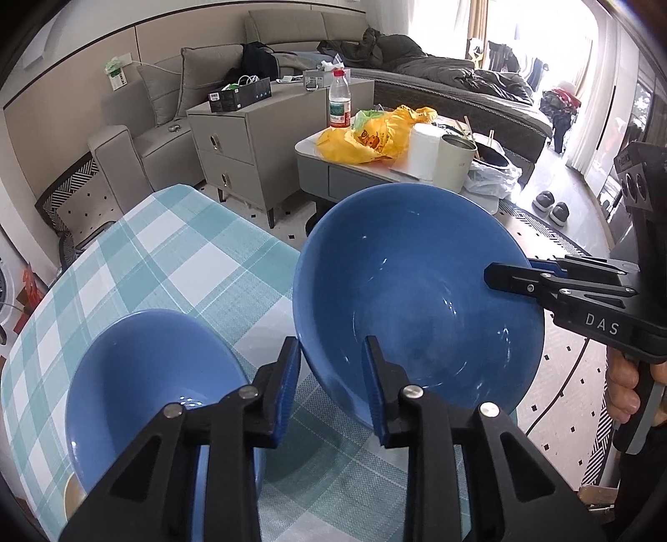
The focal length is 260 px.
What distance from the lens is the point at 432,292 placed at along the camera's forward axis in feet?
0.63

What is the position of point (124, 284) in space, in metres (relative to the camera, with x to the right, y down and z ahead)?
(-0.301, 0.012, 0.280)

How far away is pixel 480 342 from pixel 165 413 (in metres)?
0.20

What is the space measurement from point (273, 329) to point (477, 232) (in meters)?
0.20

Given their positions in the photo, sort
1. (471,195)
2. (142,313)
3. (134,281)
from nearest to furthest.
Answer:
(142,313) < (134,281) < (471,195)

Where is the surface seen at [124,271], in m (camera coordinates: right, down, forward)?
(-0.318, -0.009, 0.296)

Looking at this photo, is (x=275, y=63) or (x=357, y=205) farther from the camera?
(x=275, y=63)

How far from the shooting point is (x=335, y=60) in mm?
763

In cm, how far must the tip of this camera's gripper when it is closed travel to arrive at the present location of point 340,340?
3.3

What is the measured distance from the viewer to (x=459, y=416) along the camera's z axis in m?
0.07

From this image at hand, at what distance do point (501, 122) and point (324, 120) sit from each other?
0.98m

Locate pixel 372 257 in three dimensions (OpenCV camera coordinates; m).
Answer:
(0.030, -0.014, 0.186)

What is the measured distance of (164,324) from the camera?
15.4cm

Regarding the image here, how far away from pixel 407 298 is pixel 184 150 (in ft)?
4.13

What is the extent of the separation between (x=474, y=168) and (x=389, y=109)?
1.15 metres

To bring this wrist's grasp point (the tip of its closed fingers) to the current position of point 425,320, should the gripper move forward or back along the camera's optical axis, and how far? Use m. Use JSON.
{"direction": "forward", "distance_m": 0.057}

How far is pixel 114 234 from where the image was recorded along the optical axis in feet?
1.14

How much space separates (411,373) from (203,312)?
0.22 meters

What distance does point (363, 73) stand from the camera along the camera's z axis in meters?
1.26

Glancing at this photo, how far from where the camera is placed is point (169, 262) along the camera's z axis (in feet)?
1.00

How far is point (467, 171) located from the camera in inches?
18.88

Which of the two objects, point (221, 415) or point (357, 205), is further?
point (357, 205)

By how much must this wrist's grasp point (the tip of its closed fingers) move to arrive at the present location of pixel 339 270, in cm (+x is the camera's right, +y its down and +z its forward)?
(0.6, -3.9, 3.7)

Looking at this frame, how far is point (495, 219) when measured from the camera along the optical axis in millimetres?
160

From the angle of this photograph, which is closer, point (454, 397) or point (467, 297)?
point (454, 397)

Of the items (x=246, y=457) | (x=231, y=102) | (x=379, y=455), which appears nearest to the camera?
(x=246, y=457)

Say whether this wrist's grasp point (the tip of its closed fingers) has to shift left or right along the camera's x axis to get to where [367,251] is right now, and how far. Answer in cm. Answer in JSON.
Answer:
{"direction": "right", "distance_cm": 2.6}
